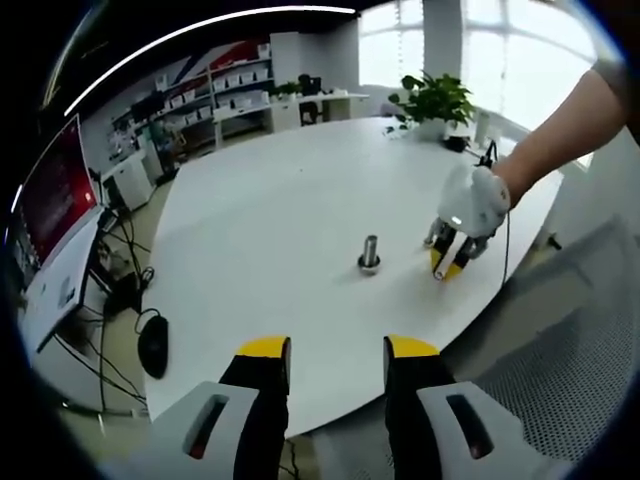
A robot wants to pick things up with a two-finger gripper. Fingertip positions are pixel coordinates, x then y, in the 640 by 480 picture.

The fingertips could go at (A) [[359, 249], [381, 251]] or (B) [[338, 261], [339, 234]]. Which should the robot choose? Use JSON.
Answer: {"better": "A", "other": "misses"}

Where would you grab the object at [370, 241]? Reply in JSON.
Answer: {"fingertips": [[354, 259], [384, 248]]}

